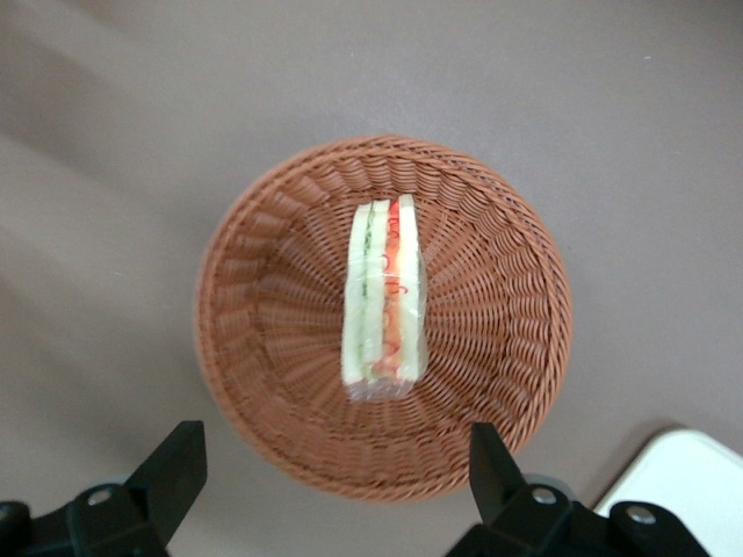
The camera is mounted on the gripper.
1. The sandwich at column 386, row 298: how do the jaws need to move on all three axes to get there, in m? Round it.
0.02 m to the right / 0.02 m up / 0.13 m forward
2. Quick one: lateral offset from the jaws to the basket at column 250, row 347, in m? Round it.
0.10 m to the left
